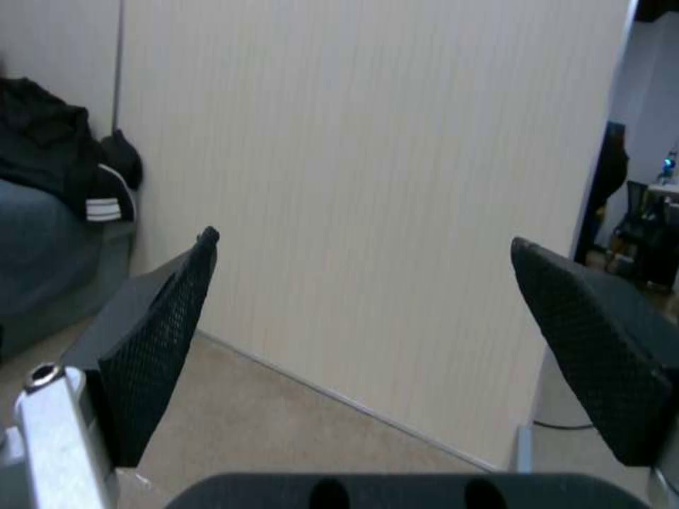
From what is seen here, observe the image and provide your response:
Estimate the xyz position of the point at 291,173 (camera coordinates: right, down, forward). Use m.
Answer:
(-0.130, -0.160, 0.902)

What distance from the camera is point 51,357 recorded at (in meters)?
0.83

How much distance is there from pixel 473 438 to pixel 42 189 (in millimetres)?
1114

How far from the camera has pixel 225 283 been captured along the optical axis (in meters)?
0.99

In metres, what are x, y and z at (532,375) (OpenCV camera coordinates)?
(0.432, 0.203, 0.787)

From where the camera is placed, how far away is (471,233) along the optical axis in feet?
2.61

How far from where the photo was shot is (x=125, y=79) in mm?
1017

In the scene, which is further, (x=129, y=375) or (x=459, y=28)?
(x=459, y=28)

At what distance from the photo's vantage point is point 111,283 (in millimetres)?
1030

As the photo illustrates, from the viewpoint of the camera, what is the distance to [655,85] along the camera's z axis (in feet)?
15.67

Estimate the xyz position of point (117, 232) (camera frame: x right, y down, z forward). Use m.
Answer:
(-0.634, -0.051, 0.972)

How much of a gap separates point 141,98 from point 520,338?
1.13 meters

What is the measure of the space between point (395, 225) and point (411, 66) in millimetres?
278

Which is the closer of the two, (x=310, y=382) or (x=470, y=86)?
(x=470, y=86)

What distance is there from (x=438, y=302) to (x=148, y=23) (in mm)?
978

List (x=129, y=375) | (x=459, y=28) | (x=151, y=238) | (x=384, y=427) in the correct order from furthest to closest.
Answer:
(x=151, y=238), (x=384, y=427), (x=459, y=28), (x=129, y=375)

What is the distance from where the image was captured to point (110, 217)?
922 mm

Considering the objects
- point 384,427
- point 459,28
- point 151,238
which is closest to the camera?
point 459,28

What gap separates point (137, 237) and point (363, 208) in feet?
2.36

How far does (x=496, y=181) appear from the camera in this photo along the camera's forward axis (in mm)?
772

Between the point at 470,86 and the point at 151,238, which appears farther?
the point at 151,238

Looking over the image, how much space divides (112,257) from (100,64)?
0.44m

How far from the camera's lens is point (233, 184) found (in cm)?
95.4
